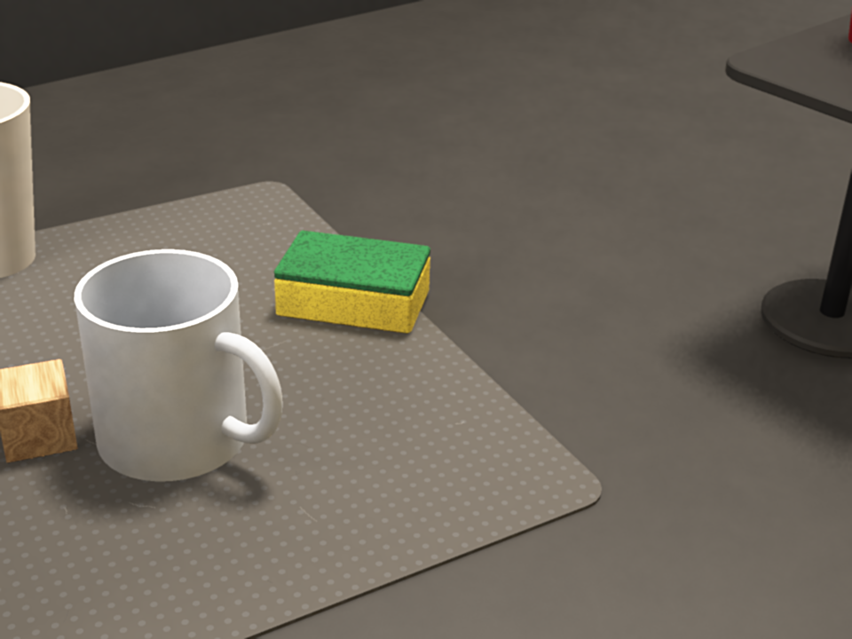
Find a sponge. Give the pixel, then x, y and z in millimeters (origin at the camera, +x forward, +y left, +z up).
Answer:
[352,281], at (773, 46, 24)

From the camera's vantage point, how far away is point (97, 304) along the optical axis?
663 millimetres

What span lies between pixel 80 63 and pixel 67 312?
50.7 centimetres

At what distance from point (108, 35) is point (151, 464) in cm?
70.3

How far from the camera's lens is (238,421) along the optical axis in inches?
26.03

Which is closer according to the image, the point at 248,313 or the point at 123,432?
the point at 123,432

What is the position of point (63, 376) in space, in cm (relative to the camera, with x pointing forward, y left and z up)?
(67.3, 19.8, -3.1)

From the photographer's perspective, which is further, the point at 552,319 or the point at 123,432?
the point at 552,319

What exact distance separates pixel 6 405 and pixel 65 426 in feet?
0.11

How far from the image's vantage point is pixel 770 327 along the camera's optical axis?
0.80 metres

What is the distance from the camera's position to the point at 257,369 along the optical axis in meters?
0.62

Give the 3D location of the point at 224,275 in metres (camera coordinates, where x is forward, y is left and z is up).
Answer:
(0.662, 0.108, 0.024)

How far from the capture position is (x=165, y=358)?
617 mm

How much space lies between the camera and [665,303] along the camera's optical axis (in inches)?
32.71

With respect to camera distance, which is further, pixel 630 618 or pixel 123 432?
pixel 123 432

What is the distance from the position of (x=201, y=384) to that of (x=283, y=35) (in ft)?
2.32

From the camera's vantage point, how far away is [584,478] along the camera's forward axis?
668 millimetres

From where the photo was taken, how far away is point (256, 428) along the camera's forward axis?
644 millimetres
